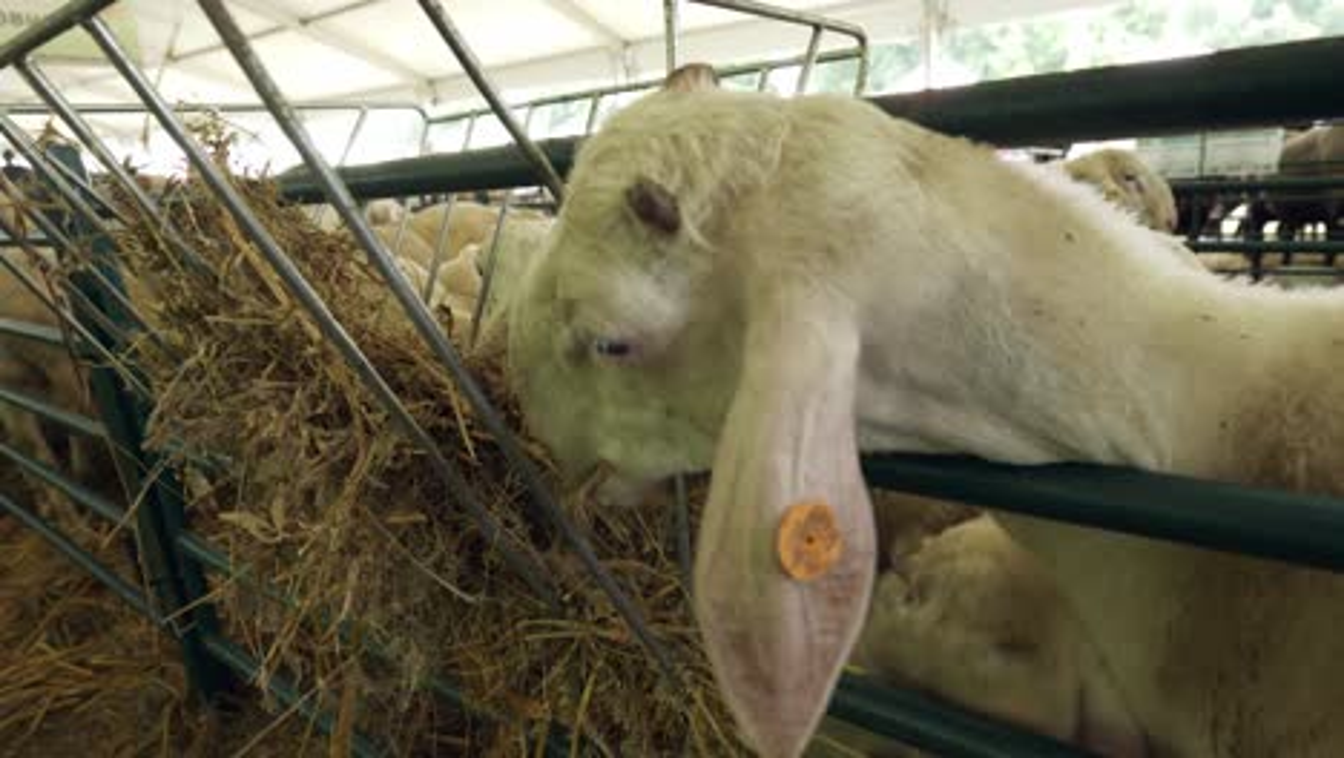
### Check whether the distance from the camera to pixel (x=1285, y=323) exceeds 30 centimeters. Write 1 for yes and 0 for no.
1

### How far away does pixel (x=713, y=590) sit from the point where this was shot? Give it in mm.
~458 millimeters

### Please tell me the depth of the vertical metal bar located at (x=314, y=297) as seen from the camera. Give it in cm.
~57.1 centimeters

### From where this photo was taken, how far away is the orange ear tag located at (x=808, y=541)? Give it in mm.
~445 millimeters

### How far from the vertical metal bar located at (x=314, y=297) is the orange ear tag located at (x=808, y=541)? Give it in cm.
~28.7 centimeters

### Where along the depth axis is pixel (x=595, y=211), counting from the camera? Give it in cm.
~51.6 centimeters

